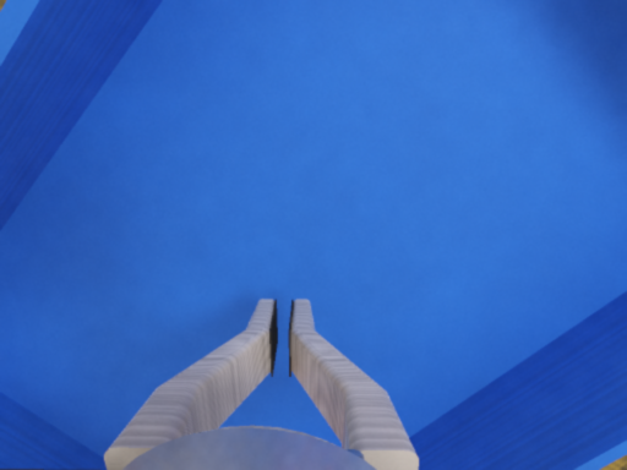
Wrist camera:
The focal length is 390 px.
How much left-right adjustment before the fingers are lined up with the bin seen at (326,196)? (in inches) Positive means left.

-0.6

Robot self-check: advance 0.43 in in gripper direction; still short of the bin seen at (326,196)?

yes

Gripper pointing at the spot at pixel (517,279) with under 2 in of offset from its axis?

no

